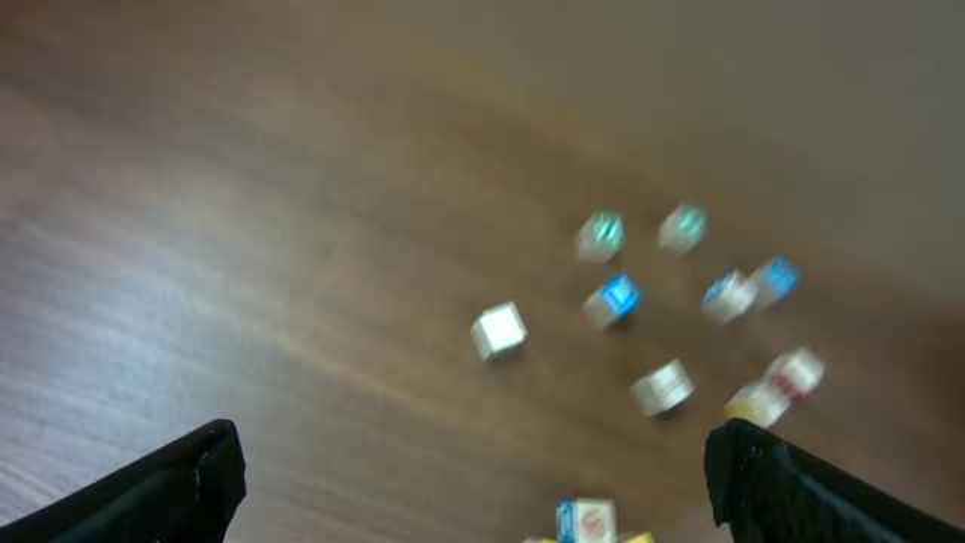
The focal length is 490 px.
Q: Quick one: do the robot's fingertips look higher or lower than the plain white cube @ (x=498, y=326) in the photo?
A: Lower
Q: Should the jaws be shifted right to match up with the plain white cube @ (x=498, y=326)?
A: Yes
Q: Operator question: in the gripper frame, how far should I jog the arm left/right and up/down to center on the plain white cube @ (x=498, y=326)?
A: 1.2 cm to the right, then 14.2 cm down
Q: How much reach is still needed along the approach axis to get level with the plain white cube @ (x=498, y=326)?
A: 26.7 cm
